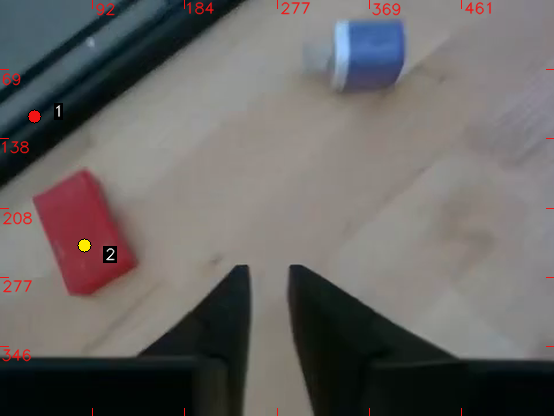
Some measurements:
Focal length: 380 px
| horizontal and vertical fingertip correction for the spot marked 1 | 13cm left; 3cm up. |
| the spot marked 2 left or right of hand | Left. |
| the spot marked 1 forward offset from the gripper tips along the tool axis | 13cm. |
